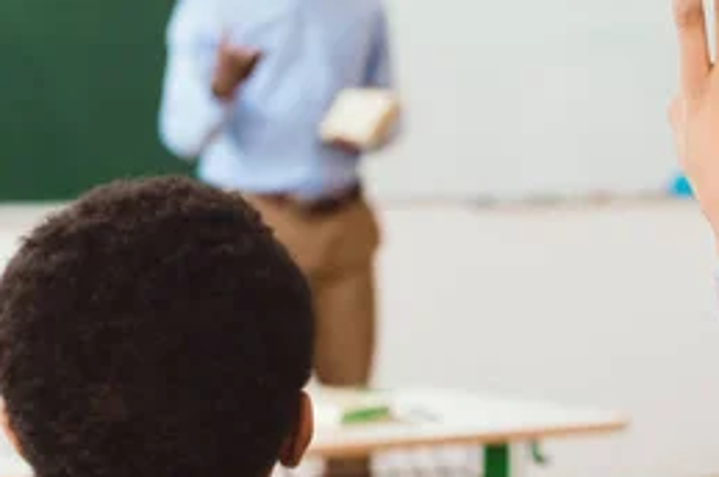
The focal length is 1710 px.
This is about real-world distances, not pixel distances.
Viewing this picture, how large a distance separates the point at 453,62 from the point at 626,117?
1.95 feet

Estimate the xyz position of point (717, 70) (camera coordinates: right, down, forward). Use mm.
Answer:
(168, -79, 794)

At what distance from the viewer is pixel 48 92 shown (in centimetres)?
471

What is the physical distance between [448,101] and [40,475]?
4.29 meters

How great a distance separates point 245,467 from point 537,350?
174 inches

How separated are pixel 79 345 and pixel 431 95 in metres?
4.30

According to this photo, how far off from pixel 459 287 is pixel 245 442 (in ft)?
14.0

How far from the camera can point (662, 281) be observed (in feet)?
17.6

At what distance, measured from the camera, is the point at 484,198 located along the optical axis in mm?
5143

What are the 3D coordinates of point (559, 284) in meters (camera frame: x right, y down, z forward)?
(0.61, 0.14, 5.24)

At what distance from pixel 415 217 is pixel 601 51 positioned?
0.80m

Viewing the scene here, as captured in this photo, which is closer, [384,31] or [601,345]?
[384,31]

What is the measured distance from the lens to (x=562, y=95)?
5217 mm

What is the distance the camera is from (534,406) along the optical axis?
3352 millimetres

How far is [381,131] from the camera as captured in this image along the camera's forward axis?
3.92m

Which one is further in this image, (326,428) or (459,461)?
(459,461)

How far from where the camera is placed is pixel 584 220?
5.26 metres

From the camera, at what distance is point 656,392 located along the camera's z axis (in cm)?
538

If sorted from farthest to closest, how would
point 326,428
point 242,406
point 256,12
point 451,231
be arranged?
point 451,231 → point 256,12 → point 326,428 → point 242,406

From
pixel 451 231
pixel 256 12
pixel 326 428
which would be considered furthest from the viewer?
pixel 451 231

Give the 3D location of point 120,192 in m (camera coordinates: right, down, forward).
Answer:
(-0.12, -0.02, 0.87)

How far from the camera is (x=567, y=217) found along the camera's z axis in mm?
5243
